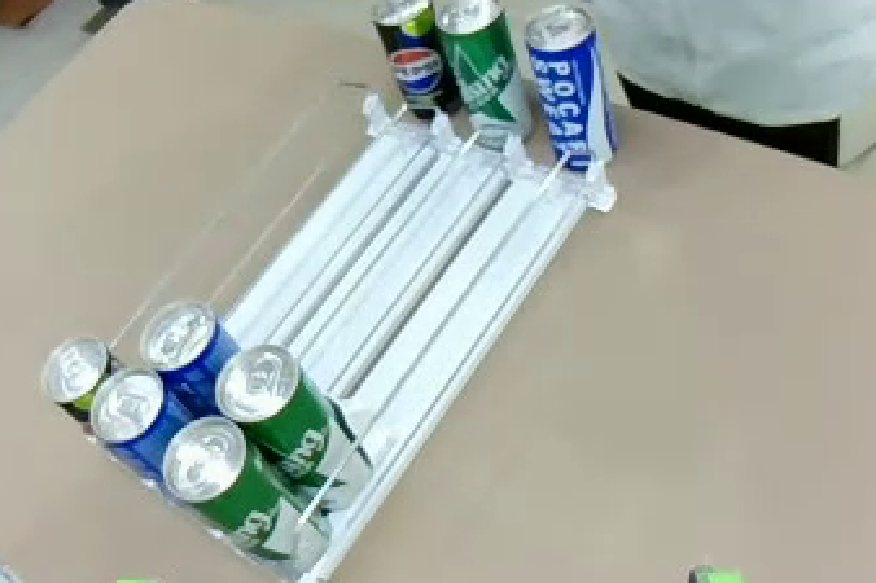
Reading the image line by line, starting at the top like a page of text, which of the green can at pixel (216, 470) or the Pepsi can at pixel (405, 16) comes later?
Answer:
The green can.
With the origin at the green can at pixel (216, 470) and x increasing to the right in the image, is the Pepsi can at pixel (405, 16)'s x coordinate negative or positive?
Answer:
Positive.
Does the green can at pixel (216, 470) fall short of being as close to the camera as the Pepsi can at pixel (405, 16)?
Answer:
No.
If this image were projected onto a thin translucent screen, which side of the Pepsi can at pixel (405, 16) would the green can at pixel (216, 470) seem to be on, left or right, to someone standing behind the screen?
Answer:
Right.
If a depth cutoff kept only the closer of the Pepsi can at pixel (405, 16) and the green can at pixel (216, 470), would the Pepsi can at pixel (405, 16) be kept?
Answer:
No.
